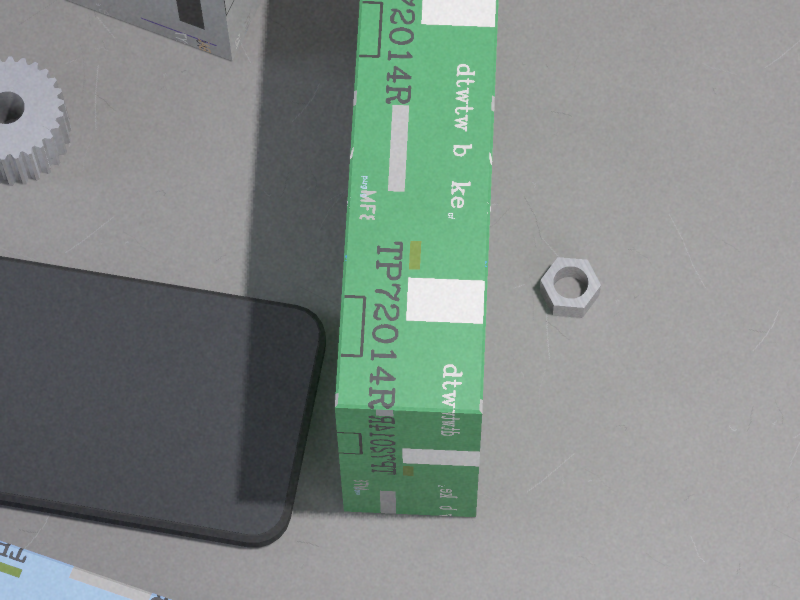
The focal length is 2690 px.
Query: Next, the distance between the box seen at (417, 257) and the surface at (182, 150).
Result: roughly 14 cm
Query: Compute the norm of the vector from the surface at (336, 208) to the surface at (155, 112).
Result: roughly 7 cm
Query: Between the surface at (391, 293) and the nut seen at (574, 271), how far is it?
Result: roughly 11 cm
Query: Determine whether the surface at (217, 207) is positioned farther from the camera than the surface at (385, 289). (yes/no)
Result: yes
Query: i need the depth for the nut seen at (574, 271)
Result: roughly 83 cm
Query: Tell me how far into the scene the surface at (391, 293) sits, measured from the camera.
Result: roughly 73 cm
